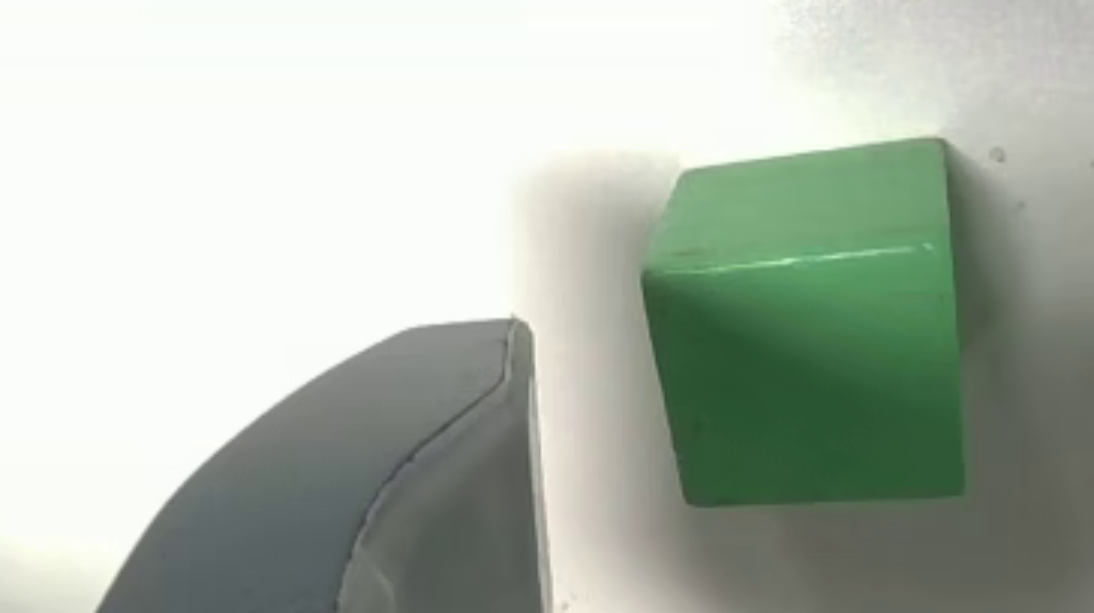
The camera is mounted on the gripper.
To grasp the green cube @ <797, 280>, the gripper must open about 3.9 cm.
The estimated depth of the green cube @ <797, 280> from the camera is 15.4 cm.
